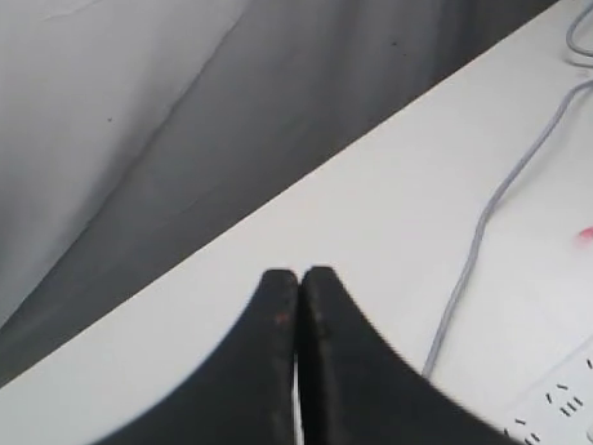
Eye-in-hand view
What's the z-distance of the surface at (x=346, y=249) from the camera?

Around 68.9 centimeters.

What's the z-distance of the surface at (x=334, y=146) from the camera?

Around 116.6 centimeters.

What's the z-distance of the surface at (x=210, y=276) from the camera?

Around 72.5 centimeters.

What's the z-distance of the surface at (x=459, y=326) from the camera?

Around 58.3 centimeters.

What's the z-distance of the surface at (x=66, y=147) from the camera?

Around 86.7 centimeters.

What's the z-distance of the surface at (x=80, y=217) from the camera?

Around 93.0 centimeters.

